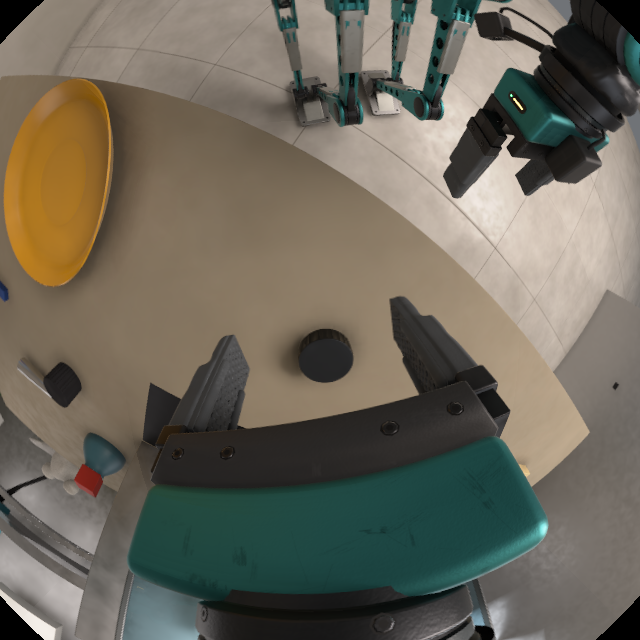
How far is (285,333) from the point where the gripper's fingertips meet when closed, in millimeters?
132

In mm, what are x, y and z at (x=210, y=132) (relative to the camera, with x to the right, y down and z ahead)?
(-104, -178, 180)

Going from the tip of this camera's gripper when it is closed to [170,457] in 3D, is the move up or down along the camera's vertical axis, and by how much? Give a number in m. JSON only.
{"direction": "down", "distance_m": 0.031}

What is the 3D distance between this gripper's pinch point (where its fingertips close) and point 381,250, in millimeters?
136

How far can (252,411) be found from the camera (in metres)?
0.334

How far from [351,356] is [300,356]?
5.5 centimetres

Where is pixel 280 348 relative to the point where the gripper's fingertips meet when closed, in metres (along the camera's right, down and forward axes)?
(-0.042, 0.023, 0.136)

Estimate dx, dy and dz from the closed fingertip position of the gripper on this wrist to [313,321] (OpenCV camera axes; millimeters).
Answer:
(-4, -8, 122)

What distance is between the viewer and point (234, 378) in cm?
13.3

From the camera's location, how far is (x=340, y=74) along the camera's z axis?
0.336 m

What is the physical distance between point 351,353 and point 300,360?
5.5 cm

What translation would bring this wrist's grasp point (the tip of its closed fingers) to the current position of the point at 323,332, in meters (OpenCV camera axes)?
(0.007, 0.003, 0.118)

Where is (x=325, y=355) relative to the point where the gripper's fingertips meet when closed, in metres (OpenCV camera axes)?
(0.009, 0.028, 0.116)

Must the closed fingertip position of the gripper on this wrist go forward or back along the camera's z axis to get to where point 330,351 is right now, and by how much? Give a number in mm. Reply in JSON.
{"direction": "forward", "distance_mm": 114}

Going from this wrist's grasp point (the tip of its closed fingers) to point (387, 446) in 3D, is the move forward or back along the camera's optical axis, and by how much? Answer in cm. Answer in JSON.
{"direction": "back", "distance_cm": 10.1}

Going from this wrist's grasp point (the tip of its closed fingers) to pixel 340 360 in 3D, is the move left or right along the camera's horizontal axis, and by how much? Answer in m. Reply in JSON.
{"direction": "right", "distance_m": 0.025}

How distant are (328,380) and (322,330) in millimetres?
59

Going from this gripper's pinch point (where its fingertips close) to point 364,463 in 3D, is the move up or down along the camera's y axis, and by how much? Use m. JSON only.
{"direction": "down", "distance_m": 0.022}

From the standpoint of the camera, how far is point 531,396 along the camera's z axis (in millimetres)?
376

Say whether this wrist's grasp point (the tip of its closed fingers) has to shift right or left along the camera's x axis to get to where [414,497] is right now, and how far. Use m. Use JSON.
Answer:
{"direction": "right", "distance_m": 0.021}
